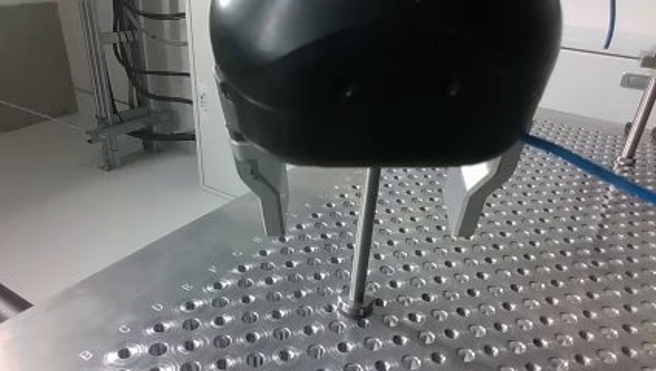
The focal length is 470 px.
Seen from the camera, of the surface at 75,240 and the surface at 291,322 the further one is the surface at 75,240.
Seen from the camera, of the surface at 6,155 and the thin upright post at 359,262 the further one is the surface at 6,155.
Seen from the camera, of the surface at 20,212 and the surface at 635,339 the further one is the surface at 20,212.
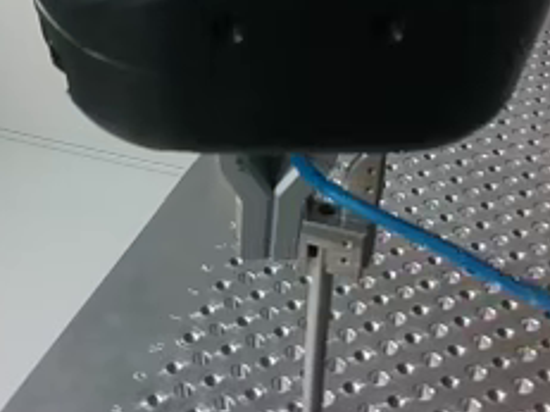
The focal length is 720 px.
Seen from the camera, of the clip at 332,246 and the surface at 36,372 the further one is the surface at 36,372.
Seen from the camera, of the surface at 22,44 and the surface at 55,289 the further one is the surface at 22,44.
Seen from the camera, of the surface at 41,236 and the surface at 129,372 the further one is the surface at 41,236.
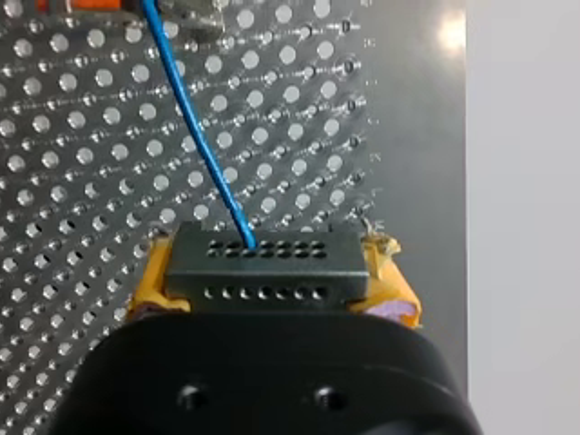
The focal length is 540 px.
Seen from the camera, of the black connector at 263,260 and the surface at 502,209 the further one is the surface at 502,209.
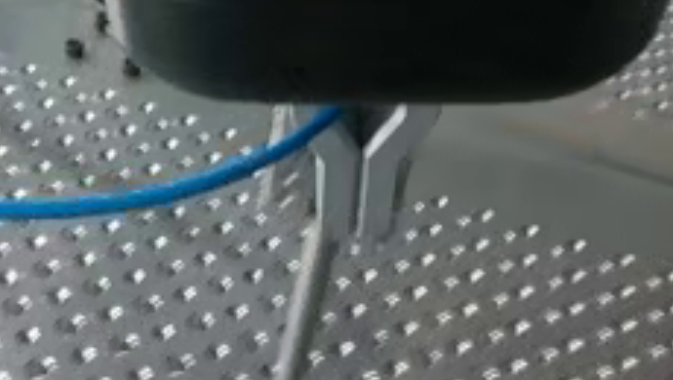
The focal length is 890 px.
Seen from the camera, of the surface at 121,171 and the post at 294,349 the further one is the surface at 121,171.
